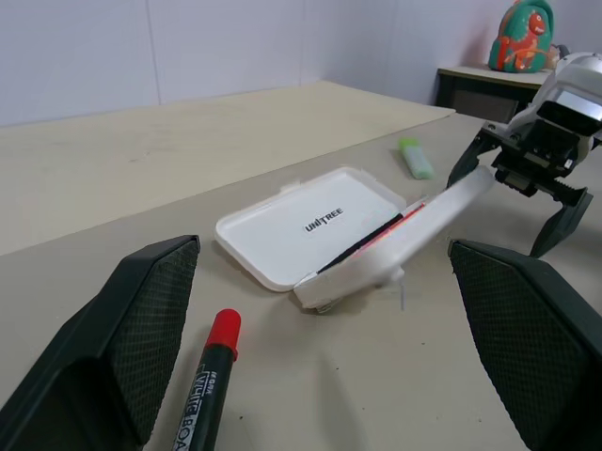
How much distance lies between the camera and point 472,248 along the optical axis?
0.092m

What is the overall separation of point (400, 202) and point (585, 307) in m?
0.326

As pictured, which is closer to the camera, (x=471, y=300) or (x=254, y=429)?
(x=471, y=300)

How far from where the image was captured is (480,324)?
87 millimetres

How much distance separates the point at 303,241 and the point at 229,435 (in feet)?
0.557

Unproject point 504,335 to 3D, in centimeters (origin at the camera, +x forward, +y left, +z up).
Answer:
(7.6, -4.3, -2.3)

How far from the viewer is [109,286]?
6.8cm

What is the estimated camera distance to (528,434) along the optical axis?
6.9 cm

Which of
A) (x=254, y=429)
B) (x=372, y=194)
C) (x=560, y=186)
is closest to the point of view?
(x=254, y=429)

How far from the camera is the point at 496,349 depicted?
0.080 m

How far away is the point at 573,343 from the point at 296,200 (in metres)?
0.328

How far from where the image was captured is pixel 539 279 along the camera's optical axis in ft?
0.229

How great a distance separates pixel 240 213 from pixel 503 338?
11.10 inches

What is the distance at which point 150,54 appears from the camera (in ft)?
2.224

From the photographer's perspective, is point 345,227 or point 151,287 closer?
point 151,287

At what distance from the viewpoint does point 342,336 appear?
23.1 centimetres

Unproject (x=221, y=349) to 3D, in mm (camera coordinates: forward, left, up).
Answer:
(200, 43, -67)

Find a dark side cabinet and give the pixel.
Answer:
(480,86)
